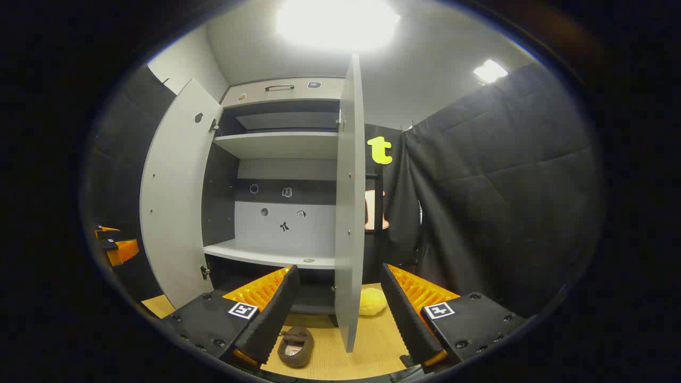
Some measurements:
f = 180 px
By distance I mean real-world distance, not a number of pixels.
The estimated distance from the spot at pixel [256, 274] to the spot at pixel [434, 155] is 136 cm.
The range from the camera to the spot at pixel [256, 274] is 67 cm.
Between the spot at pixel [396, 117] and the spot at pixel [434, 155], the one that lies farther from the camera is the spot at pixel [396, 117].
